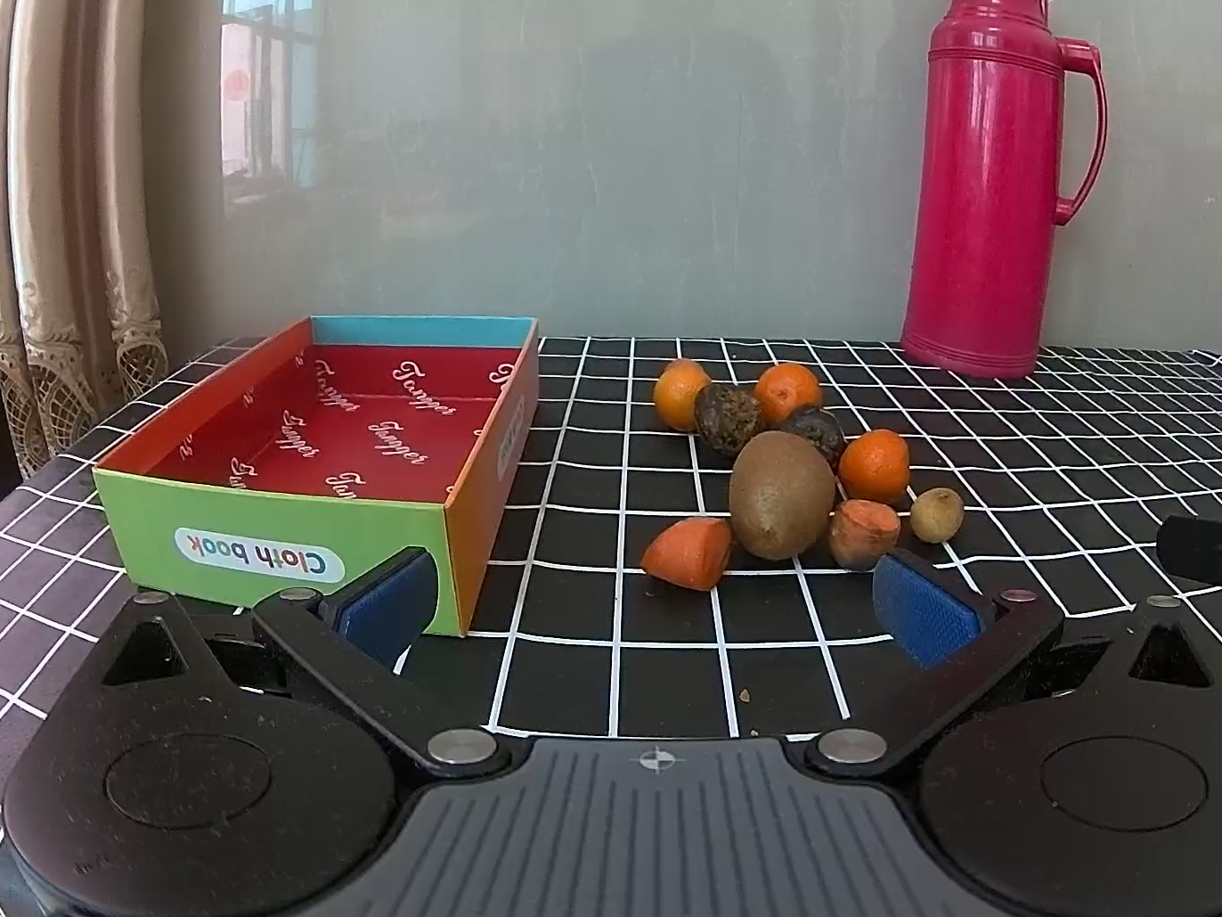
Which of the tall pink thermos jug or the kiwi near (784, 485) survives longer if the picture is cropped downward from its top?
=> The kiwi
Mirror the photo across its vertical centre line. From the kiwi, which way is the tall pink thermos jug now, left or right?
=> Left
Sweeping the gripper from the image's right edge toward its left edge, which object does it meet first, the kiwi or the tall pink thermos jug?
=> The tall pink thermos jug
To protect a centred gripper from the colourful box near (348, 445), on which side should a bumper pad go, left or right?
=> Left
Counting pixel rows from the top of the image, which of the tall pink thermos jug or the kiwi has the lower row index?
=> The tall pink thermos jug
